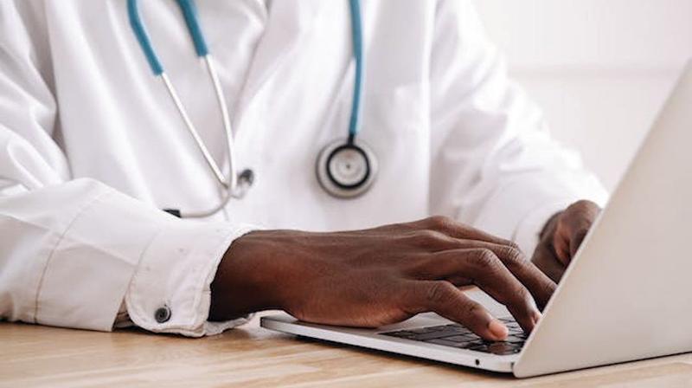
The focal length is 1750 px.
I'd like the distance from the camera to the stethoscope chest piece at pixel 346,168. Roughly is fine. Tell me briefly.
Around 1280 mm.
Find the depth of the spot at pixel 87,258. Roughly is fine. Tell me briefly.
Close to 951 mm.
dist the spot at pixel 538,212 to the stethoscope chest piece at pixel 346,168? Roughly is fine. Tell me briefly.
approx 152 mm
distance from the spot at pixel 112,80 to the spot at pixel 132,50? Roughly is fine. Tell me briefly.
Just about 25 mm.
